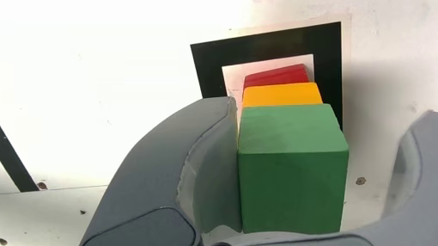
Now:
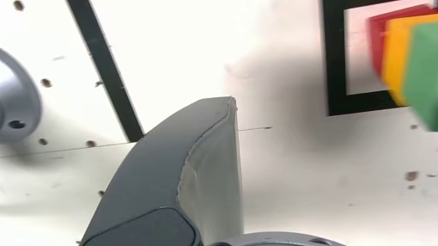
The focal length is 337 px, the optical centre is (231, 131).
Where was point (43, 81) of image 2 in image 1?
out of view
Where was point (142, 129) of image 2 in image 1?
[32, 179]
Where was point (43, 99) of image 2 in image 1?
out of view
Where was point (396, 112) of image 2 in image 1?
hidden
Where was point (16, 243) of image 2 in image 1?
out of view
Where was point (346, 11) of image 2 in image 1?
[224, 68]
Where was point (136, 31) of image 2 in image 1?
[8, 82]
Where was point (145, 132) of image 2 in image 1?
[35, 182]
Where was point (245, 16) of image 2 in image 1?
[118, 71]
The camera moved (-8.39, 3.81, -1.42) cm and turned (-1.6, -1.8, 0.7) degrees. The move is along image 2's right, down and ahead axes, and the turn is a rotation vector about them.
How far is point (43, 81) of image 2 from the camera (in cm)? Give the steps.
Match in image 1: out of view, so can't triangulate
Depth ≈ 30.0 cm
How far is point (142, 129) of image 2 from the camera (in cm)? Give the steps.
Match in image 1: (32, 179)
Lens distortion: small
With the camera's turn undone = (32, 179) rotated by (1.6, 1.8, -0.7) degrees = (47, 171)
Parallax in x = 47 − 142 = -95 px
Pixels from centre = 47 − 231 = -184 px
Depth = (focal length × move right − pixels from centre × move ahead) ÷ parallax = (337 × (-8.39) − (-184) × (-1.42)) ÷ (-95) = (-2827.43 − 261.28) ÷ (-95) = -3088.71 ÷ (-95) = 32.5 cm
